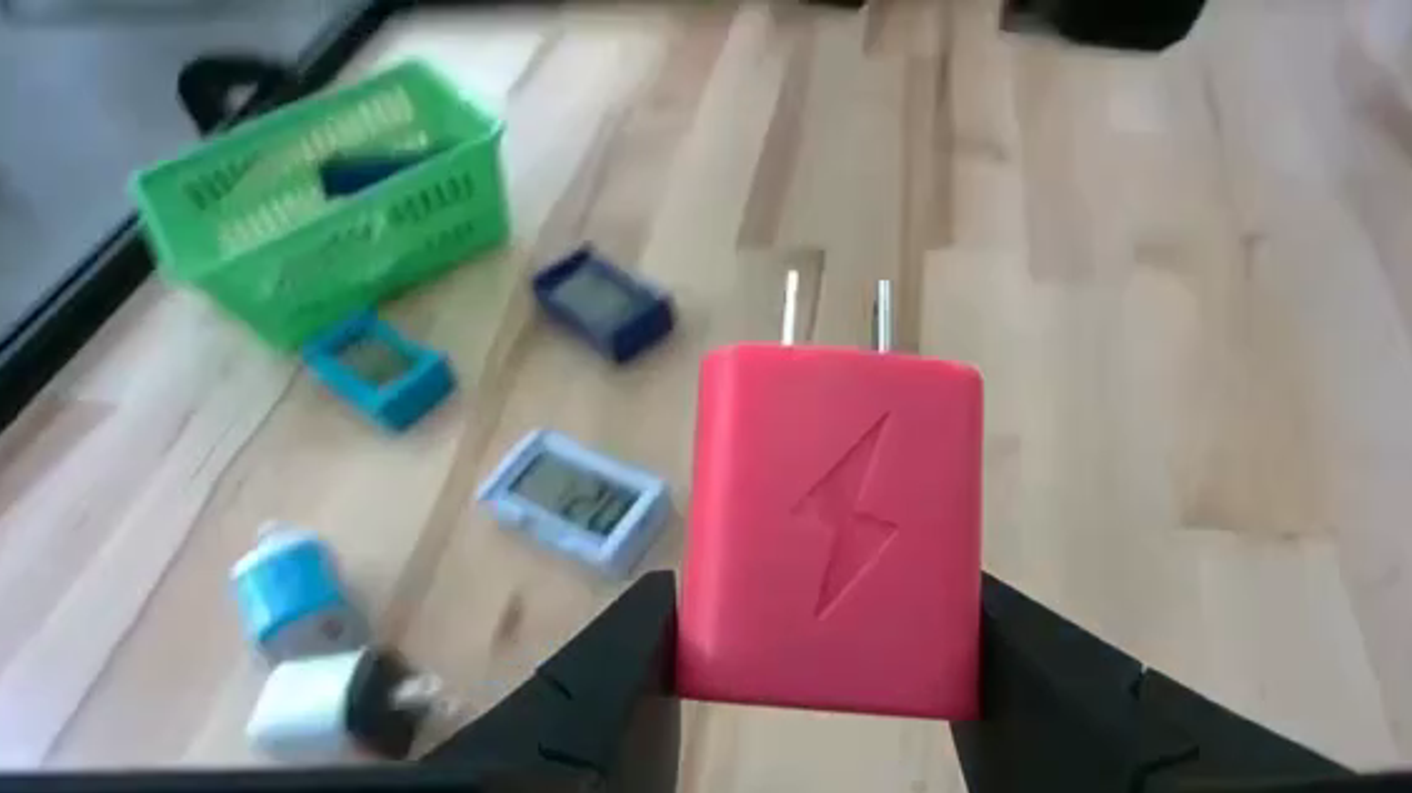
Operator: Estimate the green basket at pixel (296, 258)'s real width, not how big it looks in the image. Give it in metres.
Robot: 0.147 metres
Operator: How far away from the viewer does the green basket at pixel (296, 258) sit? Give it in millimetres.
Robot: 344 millimetres
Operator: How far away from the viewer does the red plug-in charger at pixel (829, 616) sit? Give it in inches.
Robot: 3.1 inches
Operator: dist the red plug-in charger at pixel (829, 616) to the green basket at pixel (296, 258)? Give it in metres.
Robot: 0.346 metres
